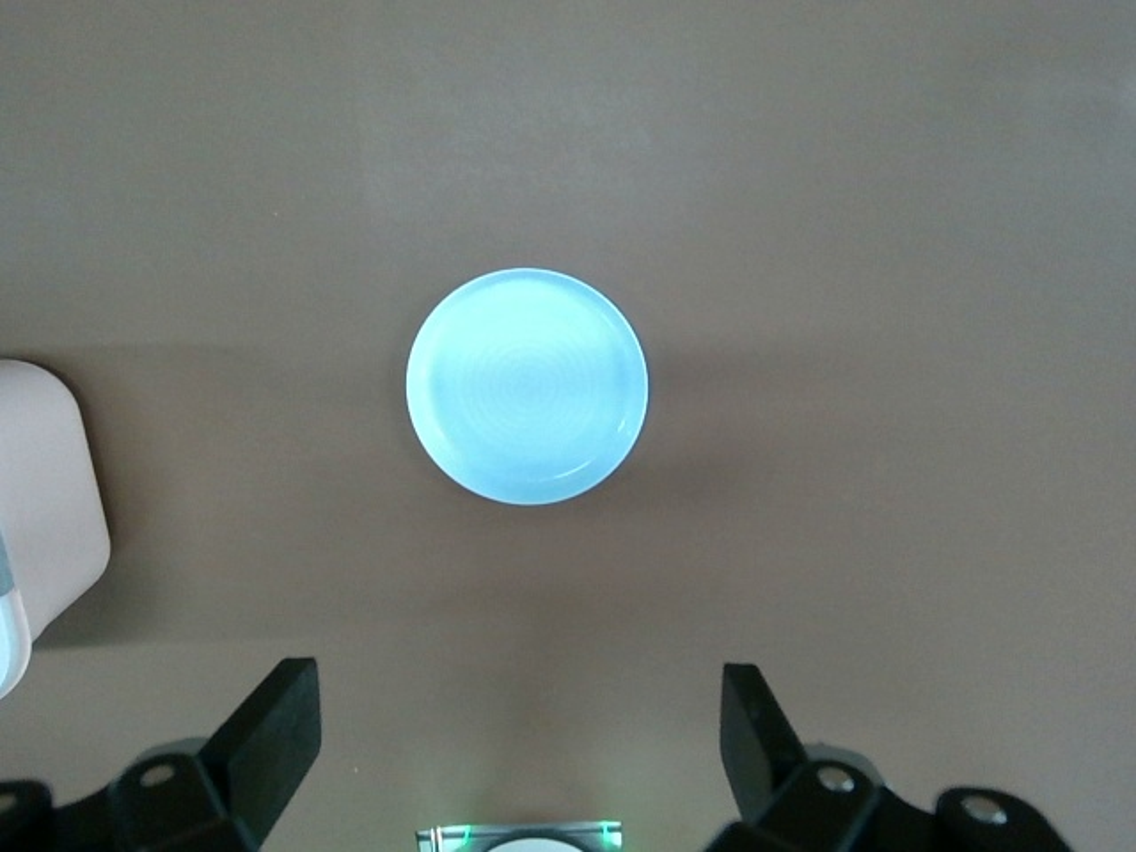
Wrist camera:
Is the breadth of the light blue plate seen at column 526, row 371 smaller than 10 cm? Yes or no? No
